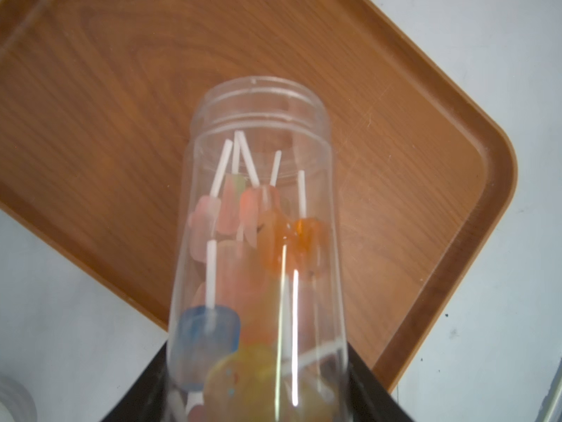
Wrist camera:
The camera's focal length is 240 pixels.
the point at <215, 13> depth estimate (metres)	0.138
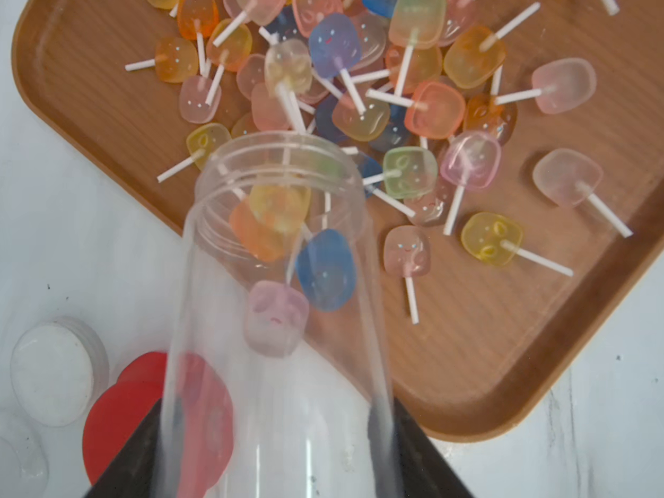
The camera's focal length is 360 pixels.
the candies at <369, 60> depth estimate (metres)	0.160
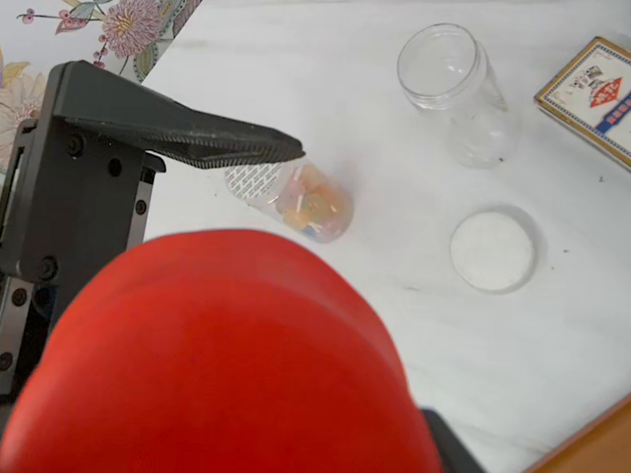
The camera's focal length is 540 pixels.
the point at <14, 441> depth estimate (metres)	0.071
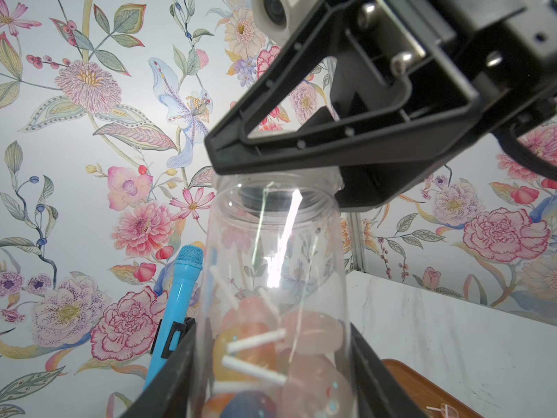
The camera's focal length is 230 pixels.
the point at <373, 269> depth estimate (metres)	0.916
